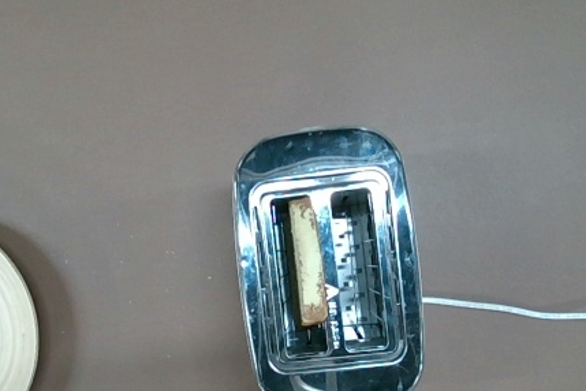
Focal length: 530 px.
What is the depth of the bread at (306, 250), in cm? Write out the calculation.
Real size ≈ 10.8 cm
Opposite edges: (301, 199), (315, 324)
Size in the image = √((315 - 301)² + (324 - 199)²) = 126 px
Distance from the camera = focal length × real size / size in the image = 530 × 10.8 / 126 = 45.4 cm
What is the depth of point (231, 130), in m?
0.635
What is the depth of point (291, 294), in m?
0.471
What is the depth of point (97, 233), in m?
0.652
